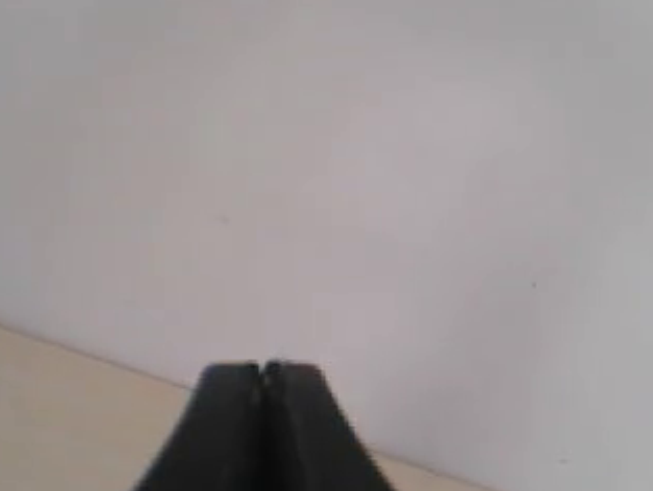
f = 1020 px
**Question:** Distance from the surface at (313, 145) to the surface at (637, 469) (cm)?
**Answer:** Around 38.1 cm, point to point.

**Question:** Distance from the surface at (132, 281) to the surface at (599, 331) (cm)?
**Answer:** Around 34.7 cm, point to point.

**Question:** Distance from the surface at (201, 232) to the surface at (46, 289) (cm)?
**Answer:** Around 10.9 cm, point to point.

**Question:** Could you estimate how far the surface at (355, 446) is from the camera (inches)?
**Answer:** Around 3.9 in.

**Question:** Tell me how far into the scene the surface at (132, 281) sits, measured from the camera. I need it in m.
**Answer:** The surface at (132, 281) sits about 0.689 m away.

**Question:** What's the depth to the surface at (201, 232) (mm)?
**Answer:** Around 686 mm.

